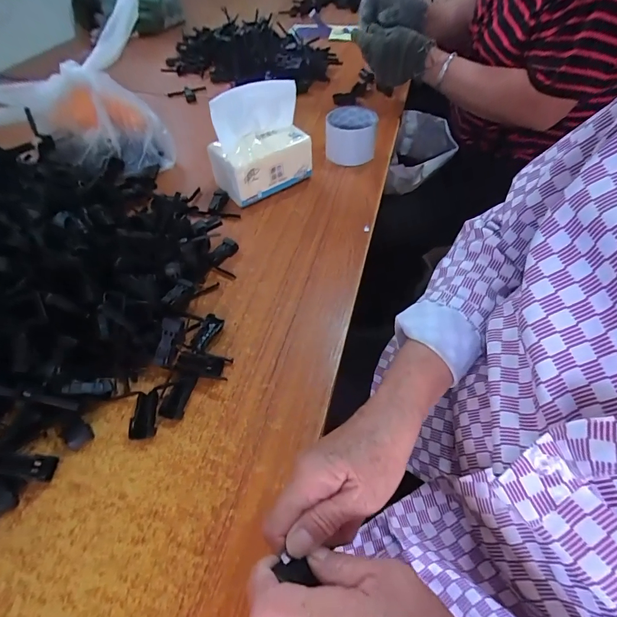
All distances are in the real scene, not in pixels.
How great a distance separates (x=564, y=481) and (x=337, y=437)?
5.19 inches

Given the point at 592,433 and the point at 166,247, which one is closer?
the point at 592,433

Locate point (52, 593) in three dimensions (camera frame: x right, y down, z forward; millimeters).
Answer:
(-188, 210, 262)

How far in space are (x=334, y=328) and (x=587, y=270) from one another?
0.806 feet

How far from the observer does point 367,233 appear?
50.0cm

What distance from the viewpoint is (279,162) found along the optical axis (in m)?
0.522

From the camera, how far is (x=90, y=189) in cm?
48.5

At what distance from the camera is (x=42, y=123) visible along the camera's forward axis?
1.935ft

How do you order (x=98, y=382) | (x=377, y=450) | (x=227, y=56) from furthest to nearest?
(x=227, y=56) → (x=98, y=382) → (x=377, y=450)

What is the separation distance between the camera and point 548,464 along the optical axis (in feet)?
0.649

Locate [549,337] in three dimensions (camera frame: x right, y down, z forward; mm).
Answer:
(141, 17, 208)

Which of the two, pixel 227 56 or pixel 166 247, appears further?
pixel 227 56

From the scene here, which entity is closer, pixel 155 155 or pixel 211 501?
pixel 211 501

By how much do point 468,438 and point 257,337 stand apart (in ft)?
0.755

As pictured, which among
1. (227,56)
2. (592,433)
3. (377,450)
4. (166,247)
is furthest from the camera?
(227,56)

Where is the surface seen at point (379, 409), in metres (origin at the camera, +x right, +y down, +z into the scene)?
(0.050, 0.071, 0.252)

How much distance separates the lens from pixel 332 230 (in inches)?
20.11

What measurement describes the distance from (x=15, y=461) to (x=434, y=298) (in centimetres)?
37.8

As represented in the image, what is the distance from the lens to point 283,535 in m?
0.222

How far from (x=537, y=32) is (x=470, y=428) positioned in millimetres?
626

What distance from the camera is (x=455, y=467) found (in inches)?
11.80

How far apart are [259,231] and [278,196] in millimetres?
76

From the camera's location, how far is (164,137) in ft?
2.015
